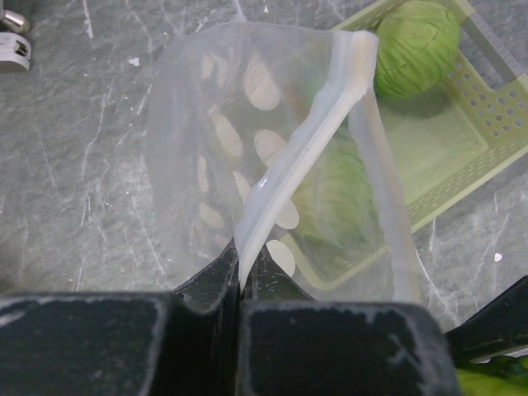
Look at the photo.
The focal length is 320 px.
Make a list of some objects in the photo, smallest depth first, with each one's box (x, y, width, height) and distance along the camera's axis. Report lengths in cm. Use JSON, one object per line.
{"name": "green cabbage", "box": [375, 0, 85, 98], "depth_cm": 30.9}
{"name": "green plastic basket", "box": [334, 0, 194, 232], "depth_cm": 39.5}

